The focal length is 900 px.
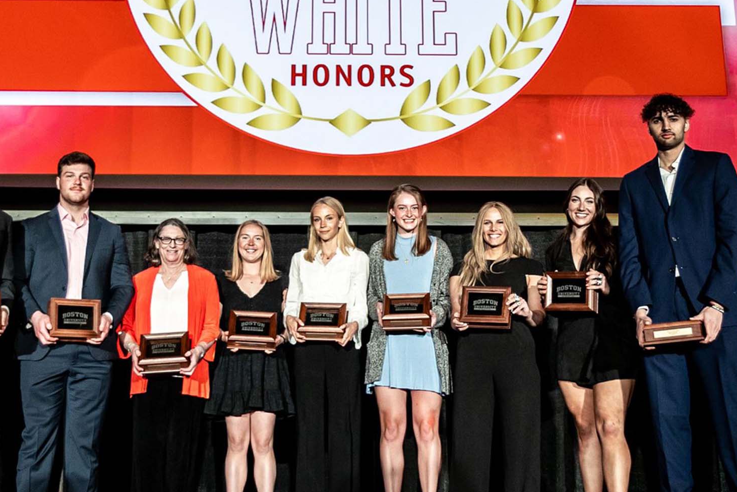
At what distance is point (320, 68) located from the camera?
4.90m

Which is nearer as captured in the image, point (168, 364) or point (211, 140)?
point (168, 364)

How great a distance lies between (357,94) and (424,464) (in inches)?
78.5

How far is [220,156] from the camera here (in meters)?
4.78

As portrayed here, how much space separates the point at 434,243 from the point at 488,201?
534mm

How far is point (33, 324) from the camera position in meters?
3.90

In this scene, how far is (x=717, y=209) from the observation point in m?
3.93

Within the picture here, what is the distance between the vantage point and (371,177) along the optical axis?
4800 mm

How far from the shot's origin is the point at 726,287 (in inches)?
149

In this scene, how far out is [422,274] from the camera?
13.7 ft

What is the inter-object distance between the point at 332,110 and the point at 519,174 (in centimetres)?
105

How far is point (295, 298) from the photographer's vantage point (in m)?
4.19

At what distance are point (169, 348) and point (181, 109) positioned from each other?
4.84 ft

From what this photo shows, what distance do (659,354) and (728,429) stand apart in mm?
390

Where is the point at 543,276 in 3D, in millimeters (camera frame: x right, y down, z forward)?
(773, 134, 4037)

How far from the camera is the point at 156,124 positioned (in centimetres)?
477

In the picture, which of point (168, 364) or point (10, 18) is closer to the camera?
point (168, 364)

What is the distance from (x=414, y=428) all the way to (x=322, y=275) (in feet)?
2.63

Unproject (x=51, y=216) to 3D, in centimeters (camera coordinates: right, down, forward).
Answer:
(-144, -13, 407)

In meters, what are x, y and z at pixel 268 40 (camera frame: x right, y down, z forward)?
(-0.55, -1.13, 4.91)
